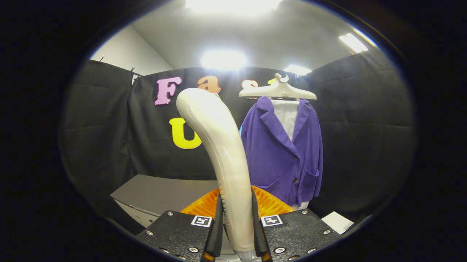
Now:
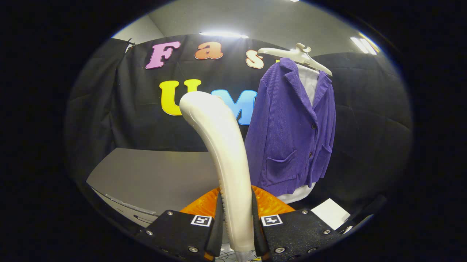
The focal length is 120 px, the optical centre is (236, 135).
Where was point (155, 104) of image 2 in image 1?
[167, 139]
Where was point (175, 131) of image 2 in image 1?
[187, 161]
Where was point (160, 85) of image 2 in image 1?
[170, 121]
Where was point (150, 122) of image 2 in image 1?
[164, 153]
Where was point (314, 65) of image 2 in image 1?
[294, 94]
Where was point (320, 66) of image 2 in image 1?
[301, 93]
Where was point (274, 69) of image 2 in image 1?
[252, 112]
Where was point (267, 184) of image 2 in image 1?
hidden
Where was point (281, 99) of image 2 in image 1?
[259, 138]
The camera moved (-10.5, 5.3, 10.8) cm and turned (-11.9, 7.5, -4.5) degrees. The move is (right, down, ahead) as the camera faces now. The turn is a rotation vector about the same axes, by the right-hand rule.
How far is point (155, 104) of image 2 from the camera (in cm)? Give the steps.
In image 1: (167, 139)
Lens distortion: too large to triangulate
Depth ≈ 64.4 cm
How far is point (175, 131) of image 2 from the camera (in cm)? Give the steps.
In image 1: (187, 161)
Lens distortion: too large to triangulate
Depth ≈ 72.8 cm
